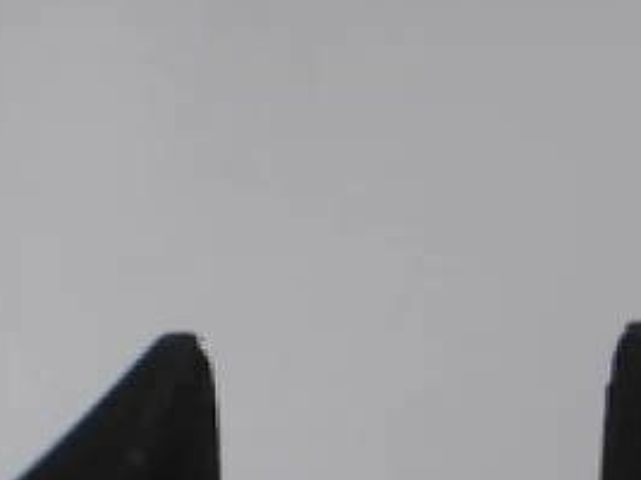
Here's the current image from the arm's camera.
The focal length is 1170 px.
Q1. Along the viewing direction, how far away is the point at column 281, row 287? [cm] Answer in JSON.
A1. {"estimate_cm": 39.4}

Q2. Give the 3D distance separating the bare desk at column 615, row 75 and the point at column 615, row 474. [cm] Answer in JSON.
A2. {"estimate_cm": 34.2}

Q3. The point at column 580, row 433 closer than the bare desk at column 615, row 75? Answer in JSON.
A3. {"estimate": true}

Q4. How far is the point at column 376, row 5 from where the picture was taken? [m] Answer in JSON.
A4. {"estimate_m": 0.465}

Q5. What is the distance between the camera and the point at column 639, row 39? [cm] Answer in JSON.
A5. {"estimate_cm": 44.4}

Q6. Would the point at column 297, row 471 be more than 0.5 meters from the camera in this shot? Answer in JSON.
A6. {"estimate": false}

